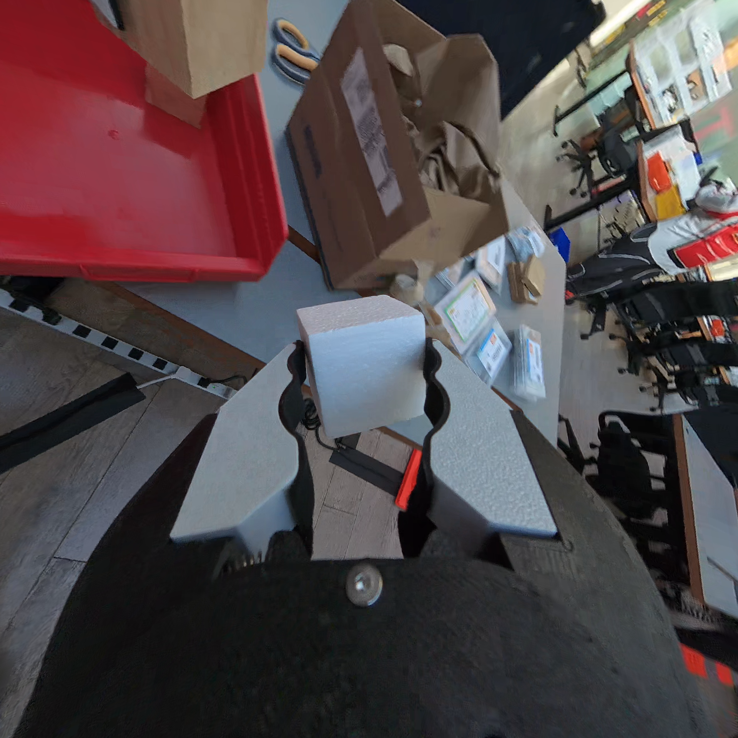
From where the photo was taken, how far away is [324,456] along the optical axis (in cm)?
120.3

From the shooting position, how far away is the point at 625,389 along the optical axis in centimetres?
359.8

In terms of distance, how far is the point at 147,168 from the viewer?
12.06 inches

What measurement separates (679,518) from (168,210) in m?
2.008

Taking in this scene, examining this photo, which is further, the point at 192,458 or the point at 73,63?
the point at 73,63

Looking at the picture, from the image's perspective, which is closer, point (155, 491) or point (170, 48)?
point (155, 491)

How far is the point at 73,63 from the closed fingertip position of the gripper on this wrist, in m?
0.400

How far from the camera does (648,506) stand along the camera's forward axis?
175.8 centimetres

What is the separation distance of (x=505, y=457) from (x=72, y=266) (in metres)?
0.311

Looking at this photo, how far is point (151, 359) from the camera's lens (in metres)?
0.892

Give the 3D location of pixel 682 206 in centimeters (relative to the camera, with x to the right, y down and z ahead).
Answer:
(254.2, -131.2, 250.8)

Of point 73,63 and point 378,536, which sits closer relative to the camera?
point 73,63

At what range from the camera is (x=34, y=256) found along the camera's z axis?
0.213 meters

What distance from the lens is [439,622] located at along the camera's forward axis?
0.046 metres

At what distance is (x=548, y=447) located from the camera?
0.080m

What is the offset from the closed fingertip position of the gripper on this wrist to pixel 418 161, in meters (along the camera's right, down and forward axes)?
(0.051, -0.194, 0.156)

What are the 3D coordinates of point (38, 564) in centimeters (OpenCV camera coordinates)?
(-77.0, 45.6, 72.2)

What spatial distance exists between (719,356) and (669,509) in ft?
9.017

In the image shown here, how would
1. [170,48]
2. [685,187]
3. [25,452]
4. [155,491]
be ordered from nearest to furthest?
1. [155,491]
2. [170,48]
3. [25,452]
4. [685,187]

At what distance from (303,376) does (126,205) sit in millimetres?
304

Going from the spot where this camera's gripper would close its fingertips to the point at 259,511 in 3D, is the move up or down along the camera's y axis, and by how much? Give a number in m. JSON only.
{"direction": "down", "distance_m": 0.043}

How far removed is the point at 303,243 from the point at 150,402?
0.782 metres

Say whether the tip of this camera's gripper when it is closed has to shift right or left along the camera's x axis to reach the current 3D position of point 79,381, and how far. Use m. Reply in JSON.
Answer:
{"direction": "left", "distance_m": 0.763}

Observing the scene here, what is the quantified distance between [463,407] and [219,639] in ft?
0.245

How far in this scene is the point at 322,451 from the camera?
1.200m

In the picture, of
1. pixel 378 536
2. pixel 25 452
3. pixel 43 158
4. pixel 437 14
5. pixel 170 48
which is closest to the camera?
pixel 170 48

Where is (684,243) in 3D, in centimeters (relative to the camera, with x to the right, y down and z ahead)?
(211.9, -84.6, 208.0)
